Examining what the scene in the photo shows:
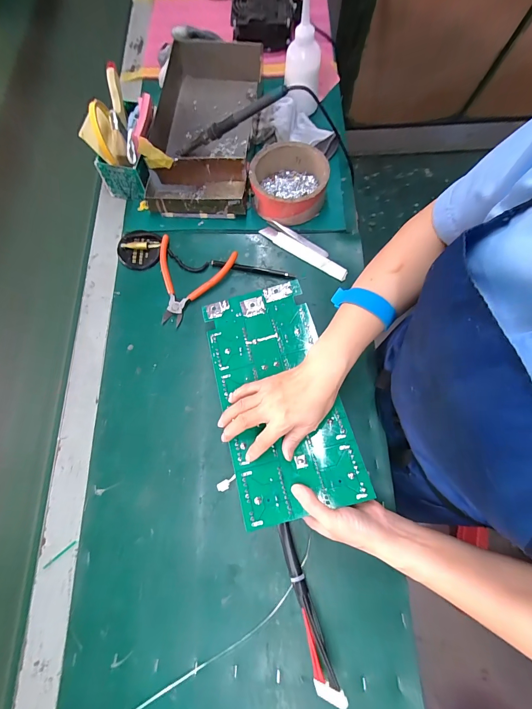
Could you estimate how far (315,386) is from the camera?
1.054 ft

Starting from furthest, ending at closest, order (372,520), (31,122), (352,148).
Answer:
(352,148) > (31,122) > (372,520)

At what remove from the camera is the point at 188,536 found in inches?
15.02

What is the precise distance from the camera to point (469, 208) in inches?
10.84

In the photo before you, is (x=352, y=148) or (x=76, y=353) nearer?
(x=76, y=353)

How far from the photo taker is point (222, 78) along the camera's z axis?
0.616 metres

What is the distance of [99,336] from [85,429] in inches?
5.35

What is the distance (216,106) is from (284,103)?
143 millimetres

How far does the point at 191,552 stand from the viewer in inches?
14.74

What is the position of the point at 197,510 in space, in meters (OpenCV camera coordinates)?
(-0.087, 0.198, 0.392)

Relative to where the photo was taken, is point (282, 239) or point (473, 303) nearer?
point (473, 303)

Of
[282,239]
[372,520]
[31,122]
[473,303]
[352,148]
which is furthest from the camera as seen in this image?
[352,148]

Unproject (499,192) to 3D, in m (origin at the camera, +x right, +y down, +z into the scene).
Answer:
(0.178, -0.123, 0.248)

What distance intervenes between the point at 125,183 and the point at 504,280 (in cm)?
53.5

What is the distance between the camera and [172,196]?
537 mm

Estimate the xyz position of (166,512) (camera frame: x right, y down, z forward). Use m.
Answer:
(-0.126, 0.200, 0.390)

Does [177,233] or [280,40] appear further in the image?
[280,40]

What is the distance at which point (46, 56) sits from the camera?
0.622 metres

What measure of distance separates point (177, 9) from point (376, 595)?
3.798 ft

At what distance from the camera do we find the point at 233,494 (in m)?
0.397

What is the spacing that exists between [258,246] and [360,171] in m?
0.997

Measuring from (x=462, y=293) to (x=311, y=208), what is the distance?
14.02 inches

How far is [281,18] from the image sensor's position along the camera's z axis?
622 millimetres
